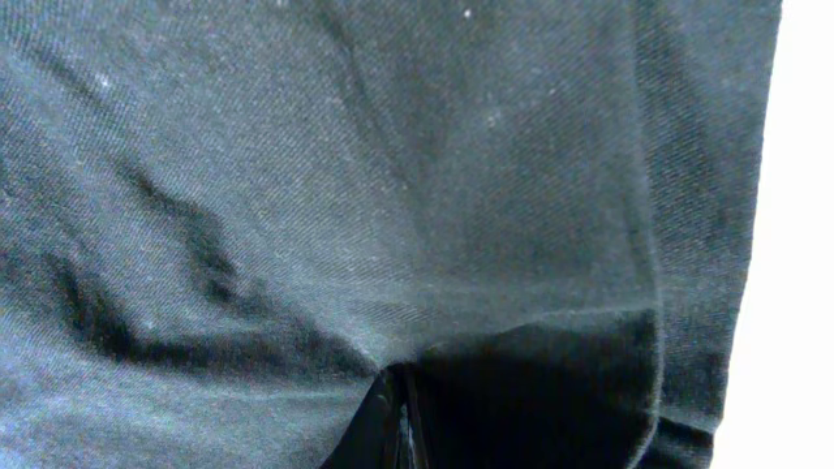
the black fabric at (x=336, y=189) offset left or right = 0.013 meters to the left.
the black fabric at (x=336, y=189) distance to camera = 0.075 meters.
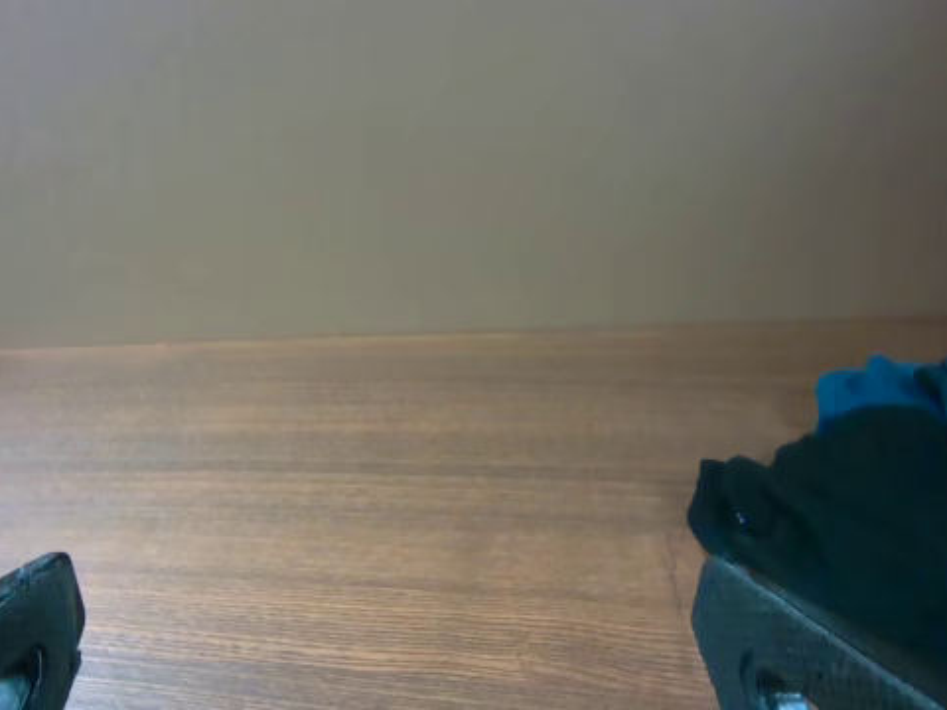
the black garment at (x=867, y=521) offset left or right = 0.229 meters to the right.
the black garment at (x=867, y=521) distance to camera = 0.314 meters.
